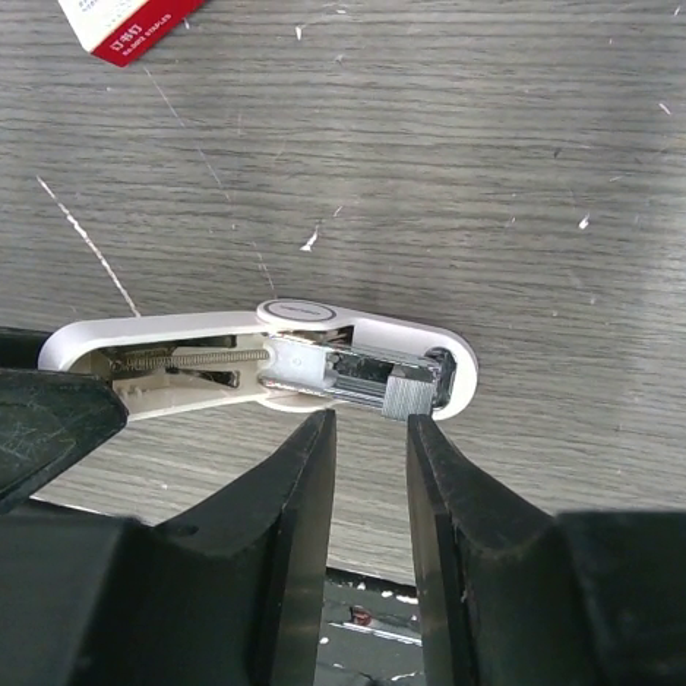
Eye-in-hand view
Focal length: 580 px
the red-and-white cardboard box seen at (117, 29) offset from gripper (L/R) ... 6.9 centimetres left
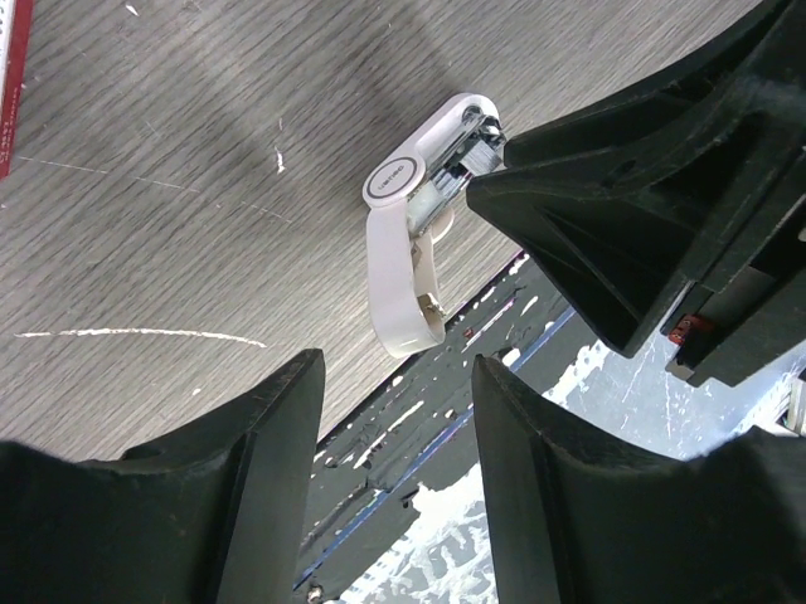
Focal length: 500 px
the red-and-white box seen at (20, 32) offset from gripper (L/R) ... 9.0 centimetres left
